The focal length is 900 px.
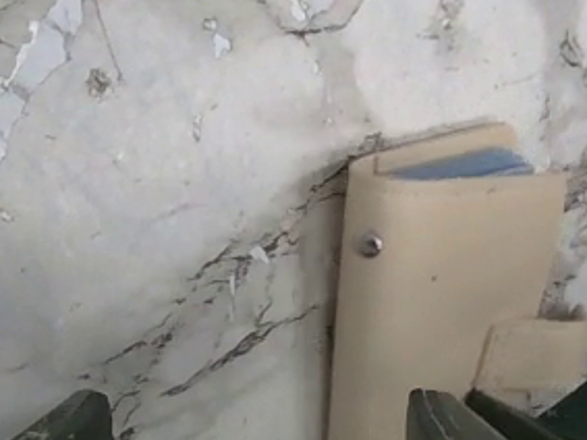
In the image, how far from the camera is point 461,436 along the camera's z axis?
0.378ft

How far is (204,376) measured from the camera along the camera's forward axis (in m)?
0.21

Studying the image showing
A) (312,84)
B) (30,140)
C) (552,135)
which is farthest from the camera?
(552,135)

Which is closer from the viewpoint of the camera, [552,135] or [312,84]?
[312,84]

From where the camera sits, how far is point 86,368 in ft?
0.61

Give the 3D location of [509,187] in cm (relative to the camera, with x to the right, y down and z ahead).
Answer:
(5.6, -0.8, 23.5)

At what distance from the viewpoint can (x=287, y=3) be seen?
0.677 feet

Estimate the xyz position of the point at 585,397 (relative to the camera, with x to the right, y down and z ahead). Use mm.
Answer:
(110, 67, 331)

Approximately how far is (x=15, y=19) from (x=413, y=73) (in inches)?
4.30

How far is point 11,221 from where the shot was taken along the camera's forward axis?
0.17 meters

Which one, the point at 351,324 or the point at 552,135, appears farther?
the point at 552,135

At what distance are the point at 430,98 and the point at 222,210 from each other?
7.3cm

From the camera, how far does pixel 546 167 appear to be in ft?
0.94

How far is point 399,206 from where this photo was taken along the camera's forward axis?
0.704 feet

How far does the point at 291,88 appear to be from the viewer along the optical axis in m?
0.21

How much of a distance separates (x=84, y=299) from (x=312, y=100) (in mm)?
72

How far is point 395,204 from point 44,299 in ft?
0.28

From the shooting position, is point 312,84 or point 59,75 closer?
point 59,75

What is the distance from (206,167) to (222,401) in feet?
0.19

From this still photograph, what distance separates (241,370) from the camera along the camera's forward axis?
0.22 m

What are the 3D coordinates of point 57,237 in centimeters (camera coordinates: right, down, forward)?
(-4.6, 0.4, 17.8)

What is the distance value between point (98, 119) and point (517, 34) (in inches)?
5.43

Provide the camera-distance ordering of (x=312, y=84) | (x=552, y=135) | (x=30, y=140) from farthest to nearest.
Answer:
(x=552, y=135), (x=312, y=84), (x=30, y=140)
